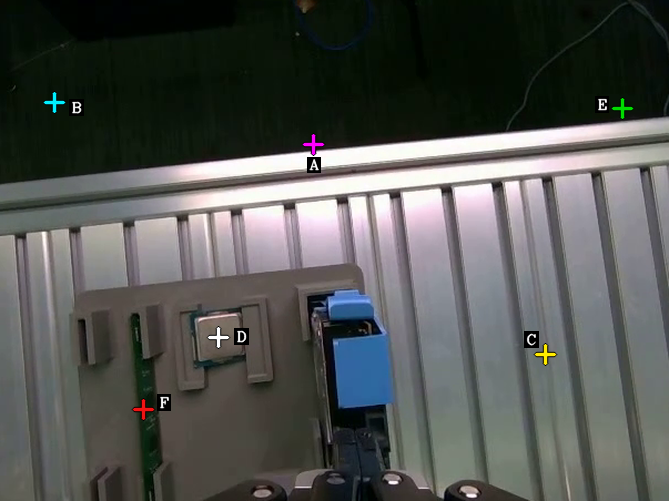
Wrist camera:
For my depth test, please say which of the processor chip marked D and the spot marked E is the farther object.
the spot marked E

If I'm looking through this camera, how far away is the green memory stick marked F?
0.281 m

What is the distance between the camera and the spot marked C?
0.325 m

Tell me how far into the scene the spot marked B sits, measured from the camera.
1.103 m

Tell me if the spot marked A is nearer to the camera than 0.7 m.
no

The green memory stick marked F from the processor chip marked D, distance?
0.065 m

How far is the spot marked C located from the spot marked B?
1.253 m

